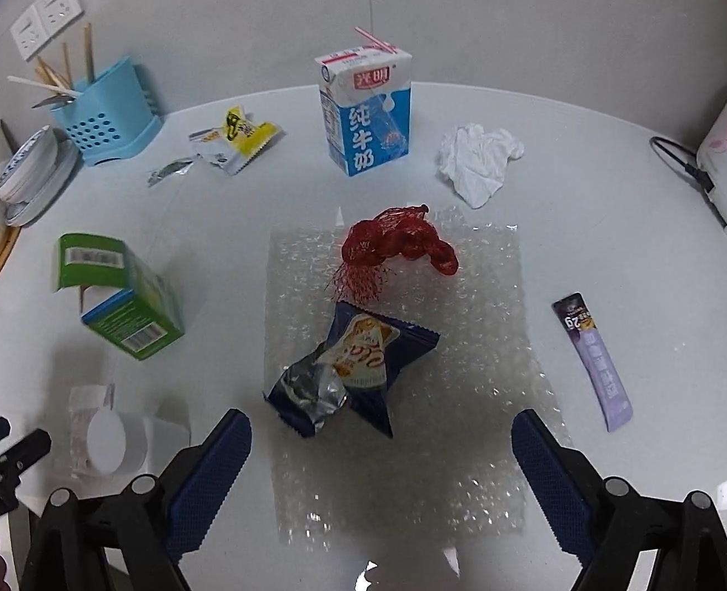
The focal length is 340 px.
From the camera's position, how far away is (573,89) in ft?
1.079

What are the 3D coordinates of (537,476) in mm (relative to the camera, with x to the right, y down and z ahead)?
(50, 52, 80)

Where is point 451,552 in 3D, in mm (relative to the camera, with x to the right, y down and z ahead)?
(50, 150, 155)

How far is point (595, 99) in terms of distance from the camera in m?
0.331

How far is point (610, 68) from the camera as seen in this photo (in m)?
0.279

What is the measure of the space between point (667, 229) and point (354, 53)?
0.346 meters

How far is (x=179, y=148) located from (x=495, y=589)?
526mm

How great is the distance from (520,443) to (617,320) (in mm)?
188

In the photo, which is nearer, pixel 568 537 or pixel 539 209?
pixel 568 537

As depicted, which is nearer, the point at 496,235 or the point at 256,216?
the point at 496,235

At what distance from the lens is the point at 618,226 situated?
0.253 metres

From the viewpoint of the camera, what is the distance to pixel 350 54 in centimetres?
21.5

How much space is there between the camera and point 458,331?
21.8 centimetres

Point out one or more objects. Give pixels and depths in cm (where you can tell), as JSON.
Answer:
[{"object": "blue snack wrapper", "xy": [359, 365], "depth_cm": 16.2}, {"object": "red mesh net", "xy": [398, 246]}, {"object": "milk carton", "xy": [368, 112], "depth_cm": 24.4}, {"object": "crumpled white tissue", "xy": [479, 160], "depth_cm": 27.0}, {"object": "purple sachet", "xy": [595, 360], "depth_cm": 19.9}]

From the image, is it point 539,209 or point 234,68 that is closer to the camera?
point 539,209

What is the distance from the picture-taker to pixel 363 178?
29.3 centimetres

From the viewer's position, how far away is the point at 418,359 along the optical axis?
211 mm

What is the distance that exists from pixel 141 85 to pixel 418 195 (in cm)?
44.2
